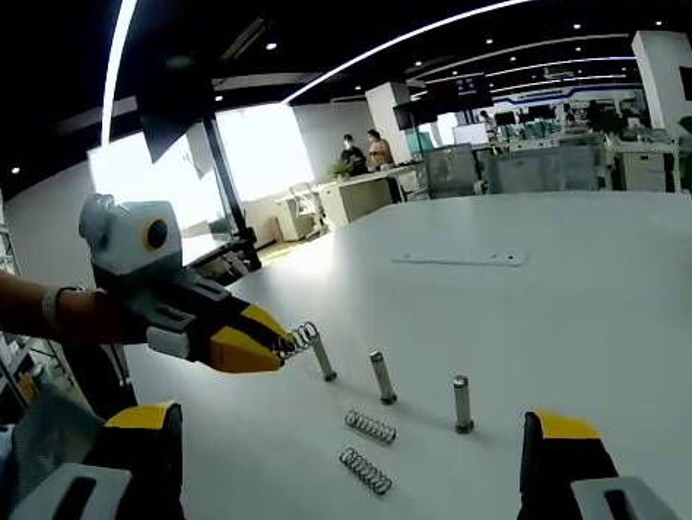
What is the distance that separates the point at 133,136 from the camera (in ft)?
11.150

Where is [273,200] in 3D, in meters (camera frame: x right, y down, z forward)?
(-1.198, -0.983, 4.994)

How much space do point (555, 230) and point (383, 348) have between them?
19.00 inches

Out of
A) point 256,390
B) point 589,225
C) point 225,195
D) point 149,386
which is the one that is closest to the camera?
point 256,390

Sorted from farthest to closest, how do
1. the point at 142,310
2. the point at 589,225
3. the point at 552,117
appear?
the point at 552,117 > the point at 589,225 > the point at 142,310

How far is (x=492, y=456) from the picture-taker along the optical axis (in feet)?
0.618

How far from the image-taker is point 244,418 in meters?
0.312

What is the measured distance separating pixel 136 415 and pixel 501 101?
6.380 m

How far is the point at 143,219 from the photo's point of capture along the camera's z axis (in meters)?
0.192

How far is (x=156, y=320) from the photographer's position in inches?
7.17

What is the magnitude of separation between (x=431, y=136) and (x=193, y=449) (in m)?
4.330

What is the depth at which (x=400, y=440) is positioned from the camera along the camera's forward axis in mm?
237

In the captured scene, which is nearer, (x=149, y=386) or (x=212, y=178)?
(x=149, y=386)

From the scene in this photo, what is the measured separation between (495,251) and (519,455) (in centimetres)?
44.1

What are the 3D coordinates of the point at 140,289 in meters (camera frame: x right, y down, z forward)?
(-0.158, 0.023, 0.200)

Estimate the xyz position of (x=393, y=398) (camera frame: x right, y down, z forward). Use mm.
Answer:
(48, 138, 287)

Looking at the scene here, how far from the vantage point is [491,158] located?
1.048 meters

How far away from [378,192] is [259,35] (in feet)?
8.623

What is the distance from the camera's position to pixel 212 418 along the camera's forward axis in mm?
321

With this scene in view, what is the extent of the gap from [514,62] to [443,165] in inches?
168.93

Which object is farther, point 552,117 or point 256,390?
point 552,117

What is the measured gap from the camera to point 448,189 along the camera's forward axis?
97.42 inches

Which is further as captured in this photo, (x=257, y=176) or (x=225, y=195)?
(x=257, y=176)
